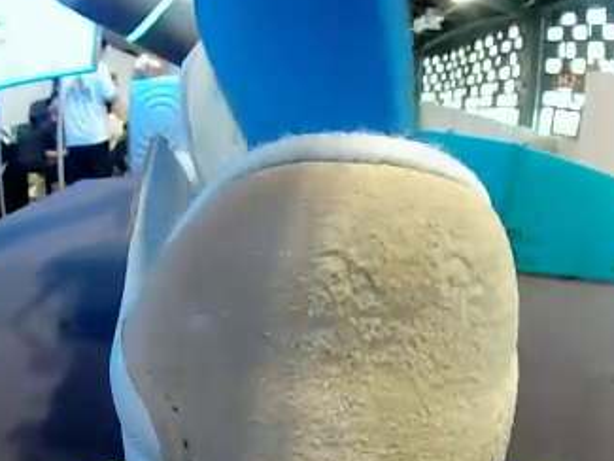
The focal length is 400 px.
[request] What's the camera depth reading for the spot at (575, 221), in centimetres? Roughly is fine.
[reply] 39cm
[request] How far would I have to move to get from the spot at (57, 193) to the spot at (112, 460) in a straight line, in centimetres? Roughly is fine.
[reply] 72cm
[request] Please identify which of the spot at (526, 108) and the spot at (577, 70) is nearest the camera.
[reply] the spot at (577, 70)
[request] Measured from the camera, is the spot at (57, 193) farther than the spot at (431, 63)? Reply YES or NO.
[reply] NO
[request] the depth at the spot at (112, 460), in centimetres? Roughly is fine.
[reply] 12cm
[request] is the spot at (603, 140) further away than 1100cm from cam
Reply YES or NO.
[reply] NO
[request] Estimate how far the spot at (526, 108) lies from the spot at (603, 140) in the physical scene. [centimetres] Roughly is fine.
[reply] 177cm
